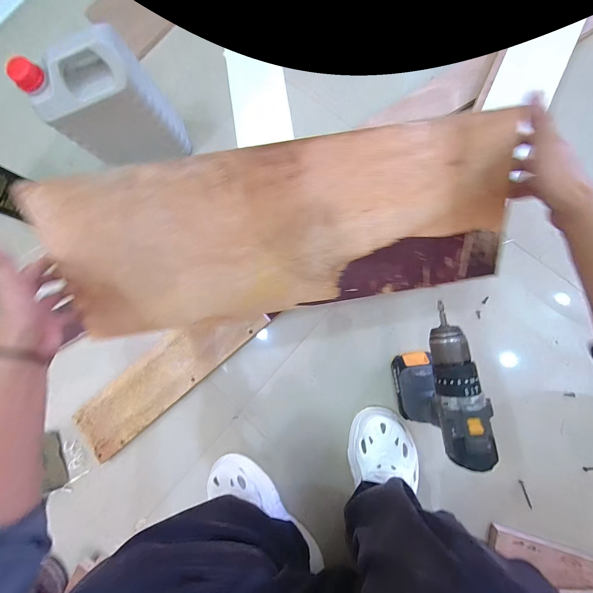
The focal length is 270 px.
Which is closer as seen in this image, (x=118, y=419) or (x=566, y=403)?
(x=566, y=403)

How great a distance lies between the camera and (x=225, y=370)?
0.559 meters

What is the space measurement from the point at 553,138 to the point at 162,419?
2.417ft

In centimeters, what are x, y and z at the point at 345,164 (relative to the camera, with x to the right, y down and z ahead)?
(6.0, -16.1, 33.3)

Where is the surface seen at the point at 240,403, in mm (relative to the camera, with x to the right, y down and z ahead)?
(-114, 217, 553)

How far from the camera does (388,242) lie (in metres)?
0.381

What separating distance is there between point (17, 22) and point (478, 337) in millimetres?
1358

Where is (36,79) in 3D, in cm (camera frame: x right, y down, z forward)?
(-39.3, -32.9, 41.2)

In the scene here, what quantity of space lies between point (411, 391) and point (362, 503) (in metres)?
0.214

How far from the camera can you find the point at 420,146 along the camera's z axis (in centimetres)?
33.6

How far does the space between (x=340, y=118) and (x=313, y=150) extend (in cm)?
34.5

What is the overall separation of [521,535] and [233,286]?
635mm

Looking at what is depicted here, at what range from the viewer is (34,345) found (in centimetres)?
28.3

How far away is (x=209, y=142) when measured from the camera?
1.988 ft

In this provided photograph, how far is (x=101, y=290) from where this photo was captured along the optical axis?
0.374 metres

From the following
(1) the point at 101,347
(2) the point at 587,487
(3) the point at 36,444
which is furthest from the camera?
(1) the point at 101,347

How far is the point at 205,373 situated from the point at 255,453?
0.614 feet

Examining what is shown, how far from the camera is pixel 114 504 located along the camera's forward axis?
22.30 inches

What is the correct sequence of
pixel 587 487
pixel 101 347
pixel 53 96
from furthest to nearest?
pixel 101 347, pixel 587 487, pixel 53 96

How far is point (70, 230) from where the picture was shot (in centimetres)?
34.7

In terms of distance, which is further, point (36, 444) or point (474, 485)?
point (474, 485)

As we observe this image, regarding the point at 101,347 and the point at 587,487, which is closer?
the point at 587,487

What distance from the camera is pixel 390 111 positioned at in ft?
1.861
